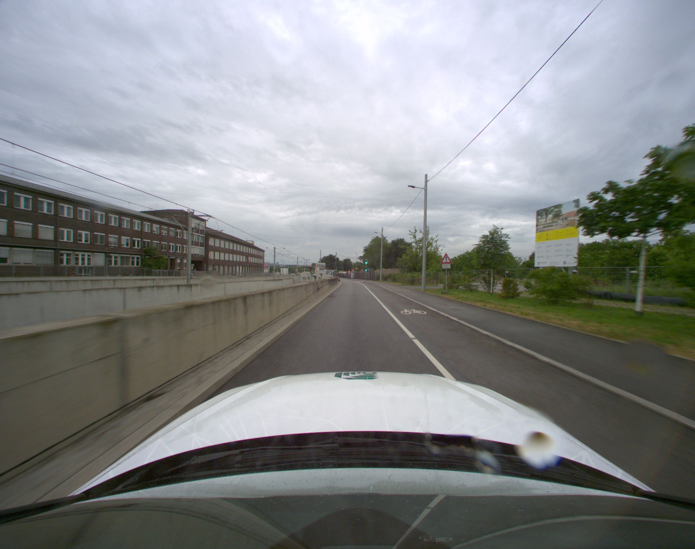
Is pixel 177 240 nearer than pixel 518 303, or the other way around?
pixel 518 303

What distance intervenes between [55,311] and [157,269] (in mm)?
60180

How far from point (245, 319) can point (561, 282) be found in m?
13.5

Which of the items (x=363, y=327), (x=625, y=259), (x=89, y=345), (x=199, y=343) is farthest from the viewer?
(x=625, y=259)

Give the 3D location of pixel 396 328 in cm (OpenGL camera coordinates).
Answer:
(125, -153, -727)

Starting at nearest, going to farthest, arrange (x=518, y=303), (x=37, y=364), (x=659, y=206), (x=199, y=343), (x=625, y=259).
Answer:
(x=37, y=364), (x=199, y=343), (x=659, y=206), (x=518, y=303), (x=625, y=259)

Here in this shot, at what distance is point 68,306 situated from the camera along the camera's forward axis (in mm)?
10630

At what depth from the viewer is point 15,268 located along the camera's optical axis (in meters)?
32.8

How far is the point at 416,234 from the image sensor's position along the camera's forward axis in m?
59.3

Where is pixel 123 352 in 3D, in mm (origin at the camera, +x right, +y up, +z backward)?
(-2365, -806, -2685)

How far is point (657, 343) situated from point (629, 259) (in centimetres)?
8478

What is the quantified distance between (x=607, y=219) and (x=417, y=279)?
85.8 ft

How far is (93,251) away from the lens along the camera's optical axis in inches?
1785

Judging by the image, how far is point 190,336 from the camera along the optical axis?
3760 mm

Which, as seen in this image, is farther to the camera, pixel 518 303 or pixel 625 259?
pixel 625 259

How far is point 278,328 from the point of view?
22.2ft

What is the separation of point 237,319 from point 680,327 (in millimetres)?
10833

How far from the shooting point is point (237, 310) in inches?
205

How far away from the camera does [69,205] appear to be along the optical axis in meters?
41.9

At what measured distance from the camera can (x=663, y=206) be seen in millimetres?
8847

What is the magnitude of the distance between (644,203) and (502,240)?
8.05 metres

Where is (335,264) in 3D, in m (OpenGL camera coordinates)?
(-3.78, 1.83, -59.39)

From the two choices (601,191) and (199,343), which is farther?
(601,191)
